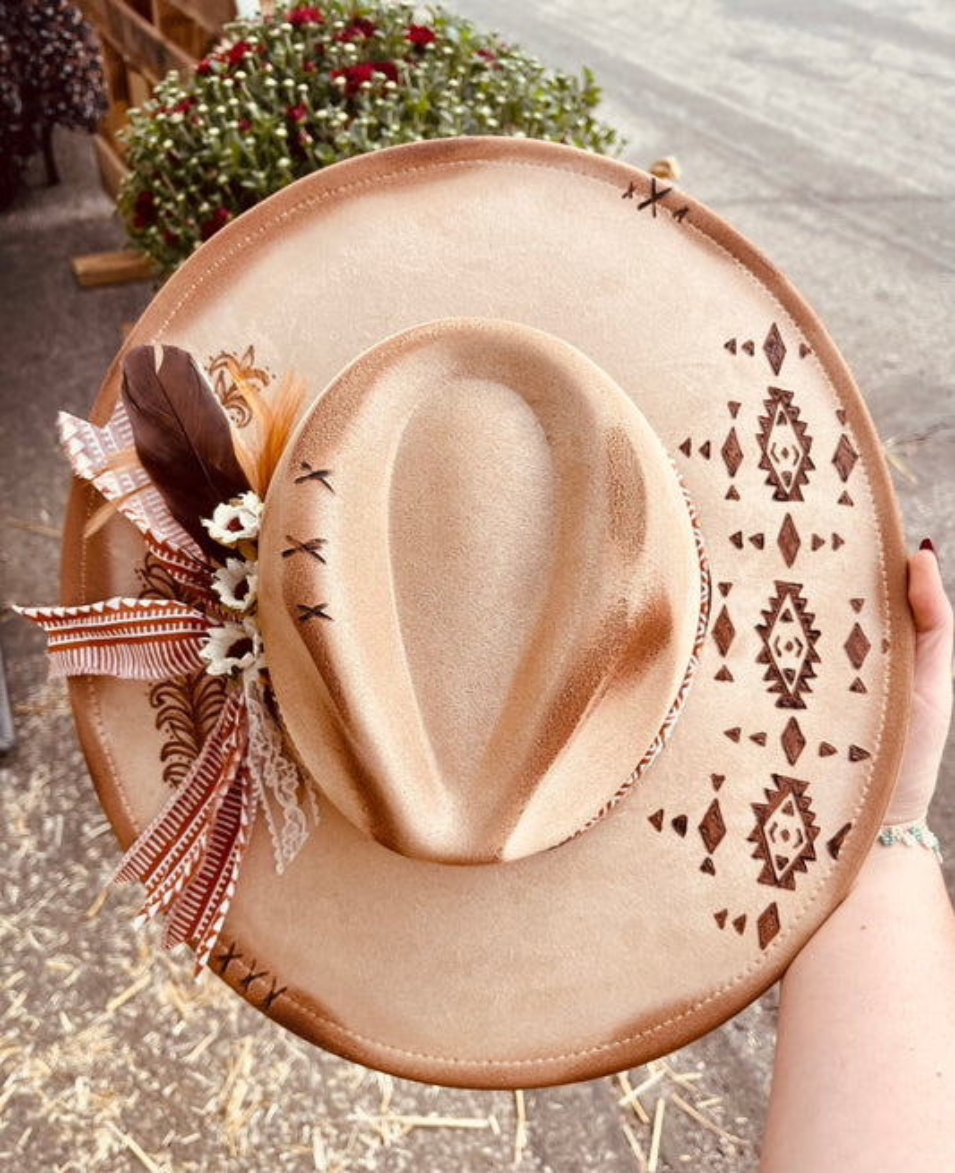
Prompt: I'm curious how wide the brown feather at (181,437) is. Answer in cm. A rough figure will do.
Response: 4 cm

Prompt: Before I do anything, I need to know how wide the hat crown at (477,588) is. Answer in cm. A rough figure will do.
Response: 16 cm

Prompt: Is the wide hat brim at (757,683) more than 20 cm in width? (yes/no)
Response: Yes

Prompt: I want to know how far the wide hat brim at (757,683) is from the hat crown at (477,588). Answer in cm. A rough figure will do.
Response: 14 cm

